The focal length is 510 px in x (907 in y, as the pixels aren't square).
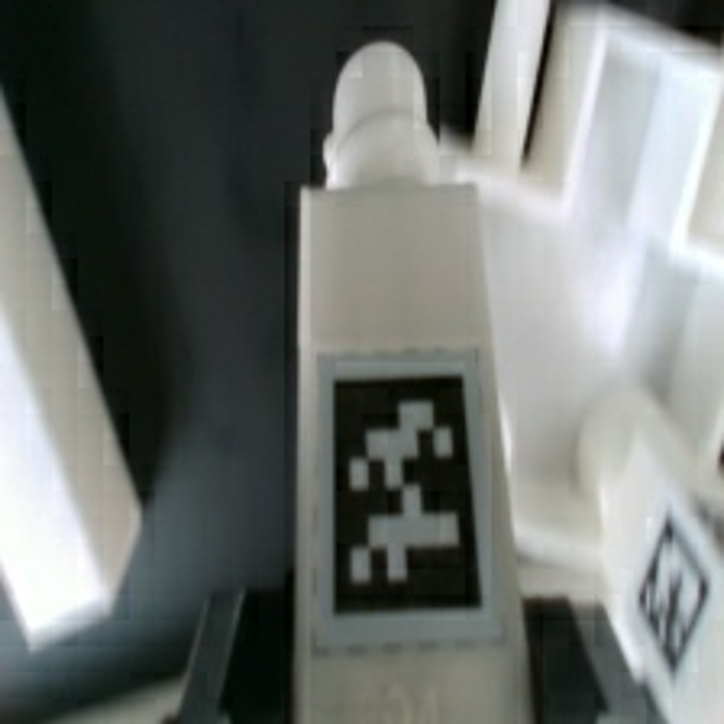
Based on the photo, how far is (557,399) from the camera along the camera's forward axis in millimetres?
189

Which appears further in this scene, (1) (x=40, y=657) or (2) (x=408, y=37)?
(1) (x=40, y=657)

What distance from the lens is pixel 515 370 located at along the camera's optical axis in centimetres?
18.8

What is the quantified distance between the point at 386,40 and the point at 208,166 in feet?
0.206

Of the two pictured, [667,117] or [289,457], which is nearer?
[667,117]

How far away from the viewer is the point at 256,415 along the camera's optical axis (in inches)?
7.49

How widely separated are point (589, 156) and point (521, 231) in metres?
0.025

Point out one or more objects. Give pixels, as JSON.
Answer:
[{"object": "leg", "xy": [399, 357]}]

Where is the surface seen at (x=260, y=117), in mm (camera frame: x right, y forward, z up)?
(-35, 167, 44)

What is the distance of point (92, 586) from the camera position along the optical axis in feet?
0.568

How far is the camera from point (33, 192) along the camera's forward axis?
0.168m

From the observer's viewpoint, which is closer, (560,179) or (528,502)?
(560,179)

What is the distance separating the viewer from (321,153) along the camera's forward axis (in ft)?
0.557

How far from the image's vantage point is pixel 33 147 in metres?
0.166

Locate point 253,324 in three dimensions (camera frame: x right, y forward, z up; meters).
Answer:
(-0.041, 0.182, 0.006)

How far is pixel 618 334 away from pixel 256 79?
13.7 cm

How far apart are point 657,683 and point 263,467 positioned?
133mm

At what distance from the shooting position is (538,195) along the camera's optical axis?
147 millimetres
